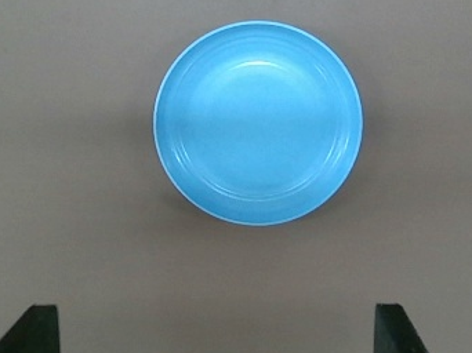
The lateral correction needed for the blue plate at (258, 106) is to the right.
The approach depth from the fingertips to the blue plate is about 0.364 metres.
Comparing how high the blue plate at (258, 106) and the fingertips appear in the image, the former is higher.
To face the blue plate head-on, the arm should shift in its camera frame up.
